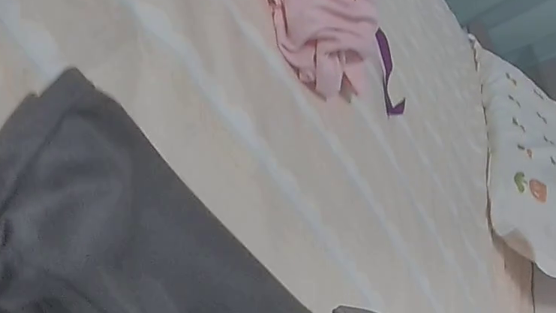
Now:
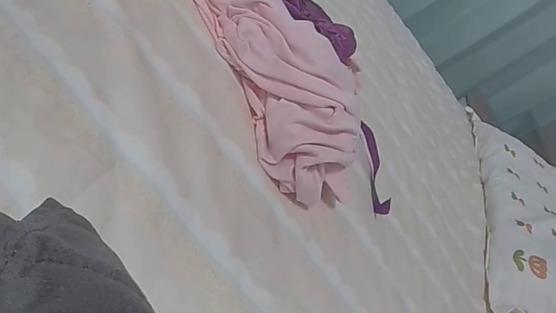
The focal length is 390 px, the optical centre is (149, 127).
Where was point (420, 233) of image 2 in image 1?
[428, 142]
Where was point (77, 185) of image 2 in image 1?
[100, 50]
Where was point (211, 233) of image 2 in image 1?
[236, 111]
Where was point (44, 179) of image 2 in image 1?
[65, 42]
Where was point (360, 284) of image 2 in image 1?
[376, 180]
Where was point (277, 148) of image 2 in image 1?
[296, 35]
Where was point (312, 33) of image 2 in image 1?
out of view
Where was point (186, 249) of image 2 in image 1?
[213, 124]
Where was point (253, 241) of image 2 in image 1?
[277, 123]
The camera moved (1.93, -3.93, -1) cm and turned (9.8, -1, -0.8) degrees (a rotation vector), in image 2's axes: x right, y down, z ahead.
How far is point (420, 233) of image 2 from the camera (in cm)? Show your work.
Match in image 1: (428, 142)
Lens distortion: too large to triangulate
Depth by eye ≈ 44.3 cm
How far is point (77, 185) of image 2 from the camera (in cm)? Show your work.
Match in image 1: (100, 50)
Lens distortion: small
With the camera's turn undone = (100, 50) rotated by (-9.8, 1, 0.8) degrees = (108, 117)
Disparity in y = 117 - 185 = -68 px
Pixels from centre = 117 - 127 = -10 px
Depth = (focal length · move down - pixels from centre · move ahead) / disparity = (390 · (-3.93) - (-10) · (-1)) / (-68) = (-1532.7 - 10) / (-68) = -1542.7 / (-68) = 22.7 cm
